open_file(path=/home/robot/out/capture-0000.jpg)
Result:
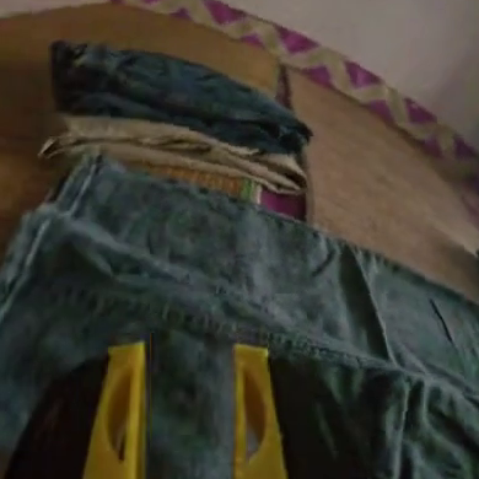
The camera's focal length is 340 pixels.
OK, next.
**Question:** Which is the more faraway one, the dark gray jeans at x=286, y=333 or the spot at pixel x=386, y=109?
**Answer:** spot at pixel x=386, y=109

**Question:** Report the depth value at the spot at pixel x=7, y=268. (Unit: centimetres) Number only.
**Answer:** 23.1

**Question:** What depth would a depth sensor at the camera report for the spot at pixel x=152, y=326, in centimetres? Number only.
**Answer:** 25.8

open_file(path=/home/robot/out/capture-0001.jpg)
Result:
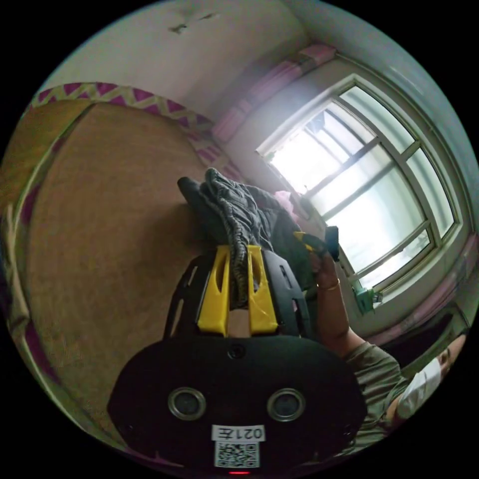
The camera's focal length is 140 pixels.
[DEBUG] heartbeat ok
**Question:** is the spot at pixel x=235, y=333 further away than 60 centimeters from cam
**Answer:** no

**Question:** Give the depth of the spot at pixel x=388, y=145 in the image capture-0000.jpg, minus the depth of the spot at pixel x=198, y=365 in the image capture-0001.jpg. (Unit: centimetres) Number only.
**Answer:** 126.8

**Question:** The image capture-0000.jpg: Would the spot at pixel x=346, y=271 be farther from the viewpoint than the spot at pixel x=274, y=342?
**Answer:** yes

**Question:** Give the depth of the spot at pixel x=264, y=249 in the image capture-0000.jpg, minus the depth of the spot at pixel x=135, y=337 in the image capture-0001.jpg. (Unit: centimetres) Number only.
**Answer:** 22.1

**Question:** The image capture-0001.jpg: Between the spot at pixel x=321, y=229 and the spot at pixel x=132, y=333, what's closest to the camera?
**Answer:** spot at pixel x=132, y=333

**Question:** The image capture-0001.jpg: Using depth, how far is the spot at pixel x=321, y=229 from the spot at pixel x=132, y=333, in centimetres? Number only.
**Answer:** 140.1

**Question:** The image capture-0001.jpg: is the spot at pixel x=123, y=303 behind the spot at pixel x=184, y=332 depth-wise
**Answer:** yes

